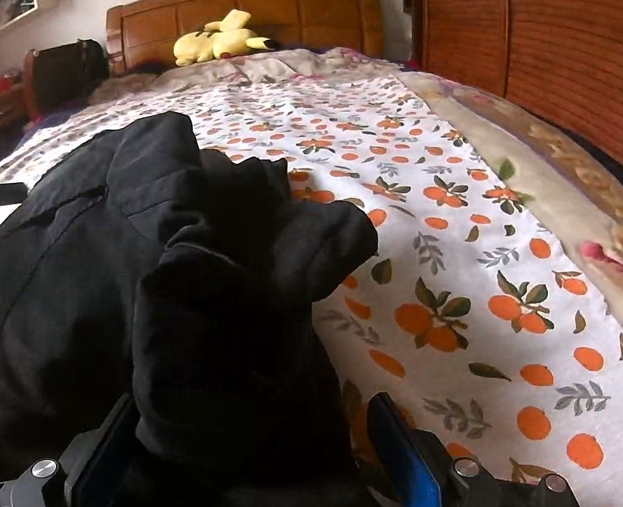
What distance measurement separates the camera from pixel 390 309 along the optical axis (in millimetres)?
202

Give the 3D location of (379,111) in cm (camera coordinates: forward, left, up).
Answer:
(59.6, -13.2, 26.4)

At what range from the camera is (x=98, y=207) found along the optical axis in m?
0.139

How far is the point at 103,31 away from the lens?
4.740 ft

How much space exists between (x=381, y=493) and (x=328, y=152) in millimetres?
389

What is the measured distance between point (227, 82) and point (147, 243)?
1260 mm

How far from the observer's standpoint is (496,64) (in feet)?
2.657

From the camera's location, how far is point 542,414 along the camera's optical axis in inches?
4.88

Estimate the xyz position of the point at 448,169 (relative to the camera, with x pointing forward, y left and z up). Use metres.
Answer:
(0.373, -0.161, 0.101)

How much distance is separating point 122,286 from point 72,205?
74 mm

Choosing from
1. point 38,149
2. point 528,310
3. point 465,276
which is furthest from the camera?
point 38,149

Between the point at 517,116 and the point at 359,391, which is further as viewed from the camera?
the point at 517,116

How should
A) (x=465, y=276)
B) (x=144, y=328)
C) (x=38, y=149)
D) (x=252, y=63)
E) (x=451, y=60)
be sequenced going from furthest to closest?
1. (x=252, y=63)
2. (x=451, y=60)
3. (x=38, y=149)
4. (x=465, y=276)
5. (x=144, y=328)

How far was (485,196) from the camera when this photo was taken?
317 mm

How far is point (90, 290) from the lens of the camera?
0.108 meters

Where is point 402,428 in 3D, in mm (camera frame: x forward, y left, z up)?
(86, -27, -48)

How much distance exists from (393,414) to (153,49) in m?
2.019

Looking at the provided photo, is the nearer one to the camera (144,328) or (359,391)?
(144,328)

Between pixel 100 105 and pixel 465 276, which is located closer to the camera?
pixel 465 276

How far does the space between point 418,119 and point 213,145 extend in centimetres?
31.7

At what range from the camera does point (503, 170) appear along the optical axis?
357 mm

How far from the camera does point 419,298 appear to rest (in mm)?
209

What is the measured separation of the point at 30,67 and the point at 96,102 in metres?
0.370
